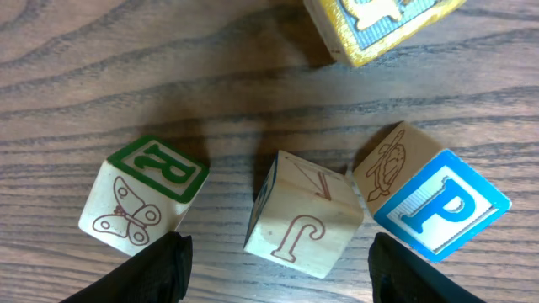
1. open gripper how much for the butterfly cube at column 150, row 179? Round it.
It's about 3 centimeters across.
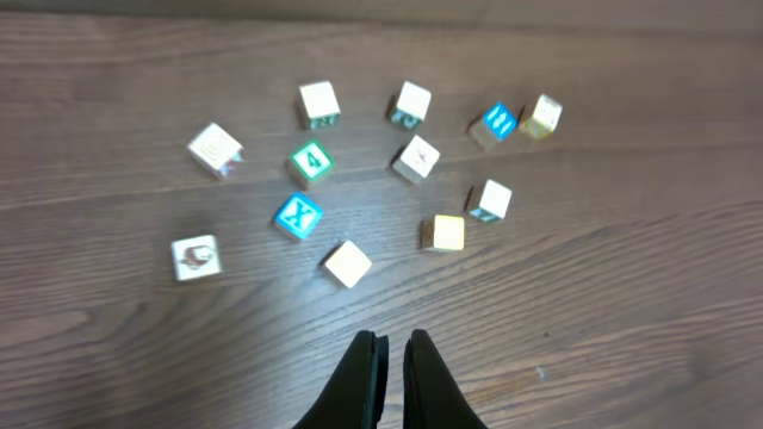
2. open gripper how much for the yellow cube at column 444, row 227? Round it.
It's about 4 centimeters across.
